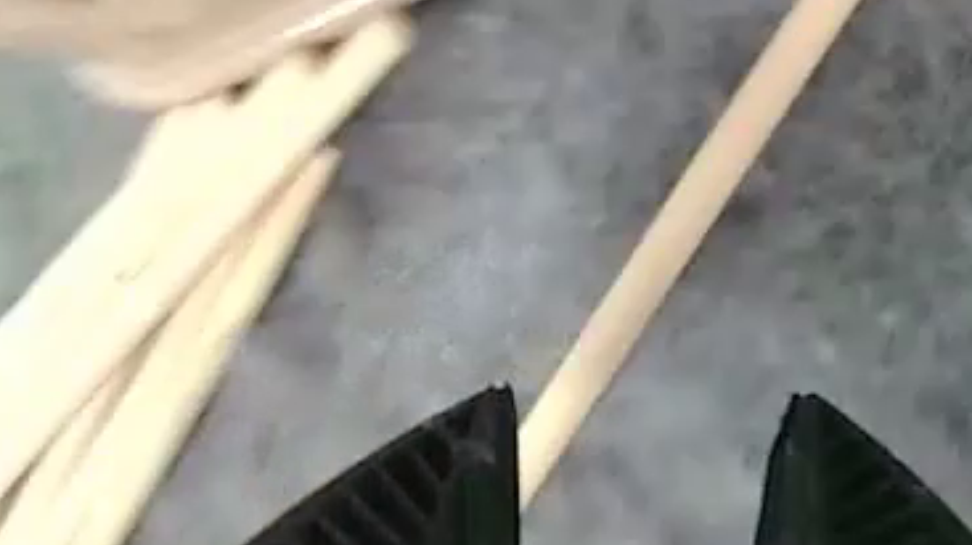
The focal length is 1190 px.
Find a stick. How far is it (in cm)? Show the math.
Location: (146, 429)
Endpoints: (102, 439), (162, 474)
Size in pixels = sqrt((162 - 102)**2 + (474 - 439)**2) = 69 px
Physical size ~ 1.0 cm
Distance from the camera = focal length * physical size / size in pixels = 1190 * 1.0 / 69 = 17.2 cm
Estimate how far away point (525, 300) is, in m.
0.15
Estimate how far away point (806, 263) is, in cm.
13.7
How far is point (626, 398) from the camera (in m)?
0.14
